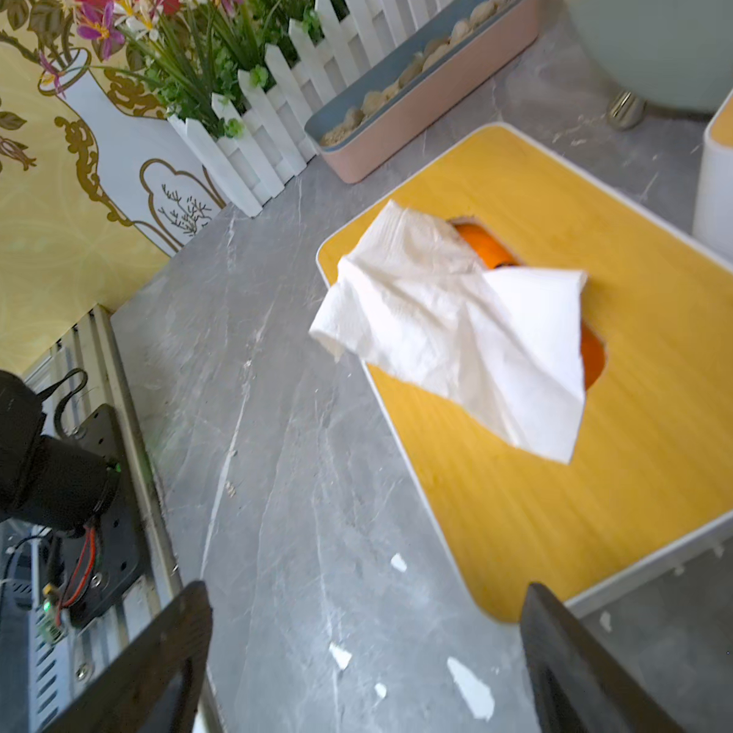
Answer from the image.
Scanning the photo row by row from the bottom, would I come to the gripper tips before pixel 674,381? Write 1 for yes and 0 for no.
1.

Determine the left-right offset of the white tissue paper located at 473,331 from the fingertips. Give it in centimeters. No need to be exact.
4 centimeters to the right.

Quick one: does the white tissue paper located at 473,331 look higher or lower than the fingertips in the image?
Higher.

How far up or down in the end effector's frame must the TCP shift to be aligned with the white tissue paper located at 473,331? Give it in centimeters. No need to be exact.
3 centimeters up.

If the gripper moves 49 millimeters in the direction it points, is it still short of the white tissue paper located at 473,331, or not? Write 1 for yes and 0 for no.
1

